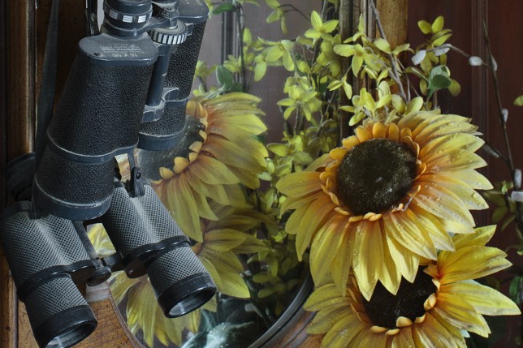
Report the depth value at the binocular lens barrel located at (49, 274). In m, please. 0.838 m
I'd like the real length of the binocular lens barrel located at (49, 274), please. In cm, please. 10.0 cm
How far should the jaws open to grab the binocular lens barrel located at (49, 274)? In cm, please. 5.5 cm
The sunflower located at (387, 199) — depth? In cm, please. 95.2 cm
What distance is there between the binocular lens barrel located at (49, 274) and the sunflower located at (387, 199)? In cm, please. 26.9 cm
